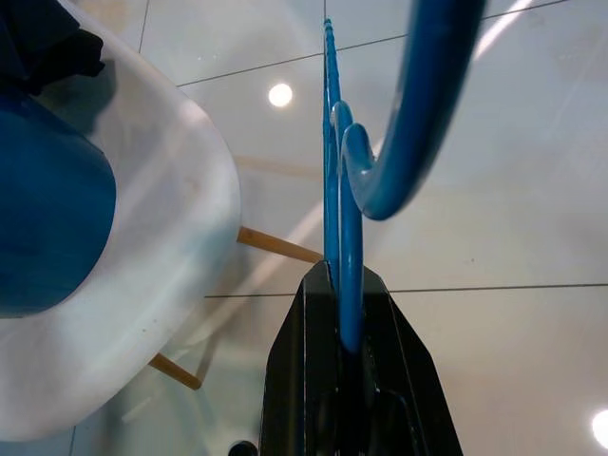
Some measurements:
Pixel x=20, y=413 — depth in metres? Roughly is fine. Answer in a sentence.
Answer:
From the look of it, pixel x=20, y=413 is 0.42m from the camera.
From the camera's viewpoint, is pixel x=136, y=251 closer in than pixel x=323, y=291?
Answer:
No.
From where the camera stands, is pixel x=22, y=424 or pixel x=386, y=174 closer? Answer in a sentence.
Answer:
Depth-wise, of pixel x=22, y=424 and pixel x=386, y=174, the nearer is pixel x=386, y=174.
